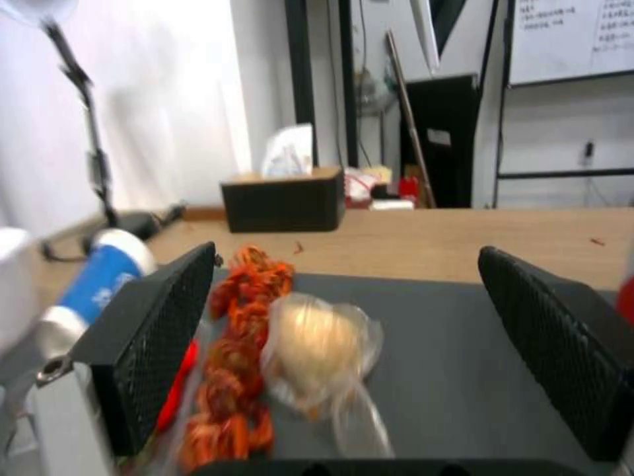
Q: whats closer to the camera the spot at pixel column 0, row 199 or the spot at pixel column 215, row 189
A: spot at pixel column 215, row 189
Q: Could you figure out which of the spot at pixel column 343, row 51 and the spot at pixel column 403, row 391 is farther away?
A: spot at pixel column 343, row 51
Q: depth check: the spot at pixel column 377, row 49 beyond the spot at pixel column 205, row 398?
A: Yes
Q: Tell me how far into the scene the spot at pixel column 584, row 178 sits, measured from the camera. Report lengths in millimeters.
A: 2233
